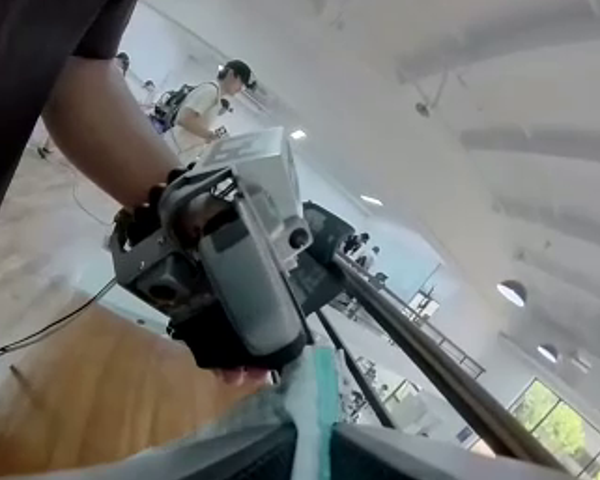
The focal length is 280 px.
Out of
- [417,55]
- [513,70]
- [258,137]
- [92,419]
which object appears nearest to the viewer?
[258,137]

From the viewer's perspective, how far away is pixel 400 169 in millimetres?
4974

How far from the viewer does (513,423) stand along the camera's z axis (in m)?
0.386

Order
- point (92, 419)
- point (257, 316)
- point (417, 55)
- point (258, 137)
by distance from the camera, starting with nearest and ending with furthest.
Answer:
point (257, 316), point (258, 137), point (92, 419), point (417, 55)

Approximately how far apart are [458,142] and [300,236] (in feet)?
17.673

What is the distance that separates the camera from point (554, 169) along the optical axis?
3067 millimetres

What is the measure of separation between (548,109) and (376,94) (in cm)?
271.6

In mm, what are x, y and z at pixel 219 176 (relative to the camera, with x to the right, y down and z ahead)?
(-52, -42, 183)

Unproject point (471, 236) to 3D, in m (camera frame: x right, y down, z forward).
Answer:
(3.532, -0.159, 5.268)

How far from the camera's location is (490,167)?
421.0 centimetres

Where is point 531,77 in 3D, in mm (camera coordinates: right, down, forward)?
(2460, -1872, 2368)

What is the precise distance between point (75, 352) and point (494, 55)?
11.842 feet

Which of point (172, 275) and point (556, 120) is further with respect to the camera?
point (556, 120)

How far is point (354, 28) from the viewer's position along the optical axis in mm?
3492

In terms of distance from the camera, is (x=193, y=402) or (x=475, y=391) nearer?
(x=193, y=402)

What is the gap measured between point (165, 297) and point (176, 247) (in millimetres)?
38

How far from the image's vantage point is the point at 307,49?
14.162 feet

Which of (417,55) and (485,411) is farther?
(417,55)

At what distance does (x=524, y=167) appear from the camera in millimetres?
3564

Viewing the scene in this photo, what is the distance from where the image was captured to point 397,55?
3.500 meters

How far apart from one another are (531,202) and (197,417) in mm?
5585

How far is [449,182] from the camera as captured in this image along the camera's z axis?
4.973 metres

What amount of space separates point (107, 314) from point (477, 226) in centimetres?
619.2
